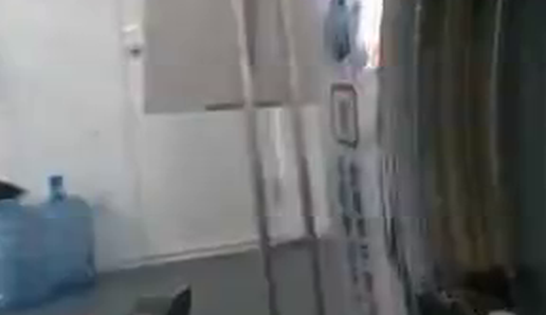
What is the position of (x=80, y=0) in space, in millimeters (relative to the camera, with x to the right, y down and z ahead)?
(-1076, -874, 3520)

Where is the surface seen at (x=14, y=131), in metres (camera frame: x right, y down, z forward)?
(-1.388, -0.138, 3.384)

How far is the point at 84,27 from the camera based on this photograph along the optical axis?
11.567 feet

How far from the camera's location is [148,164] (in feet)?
11.86

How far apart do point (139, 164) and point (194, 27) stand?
7.287 ft

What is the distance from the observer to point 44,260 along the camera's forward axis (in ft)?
10.02

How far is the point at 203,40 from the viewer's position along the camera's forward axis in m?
1.50

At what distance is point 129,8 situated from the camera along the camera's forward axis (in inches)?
141.47

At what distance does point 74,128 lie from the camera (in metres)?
3.49

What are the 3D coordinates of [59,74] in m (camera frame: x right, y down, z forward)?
(-1.176, -0.455, 3.478)

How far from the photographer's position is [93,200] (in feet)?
11.51

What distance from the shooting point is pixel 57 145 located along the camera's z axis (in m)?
3.46

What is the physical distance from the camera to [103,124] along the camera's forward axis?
3.54 m

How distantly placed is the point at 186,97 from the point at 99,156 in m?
2.16

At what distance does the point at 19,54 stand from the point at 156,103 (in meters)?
2.26

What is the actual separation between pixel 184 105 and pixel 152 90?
0.303ft
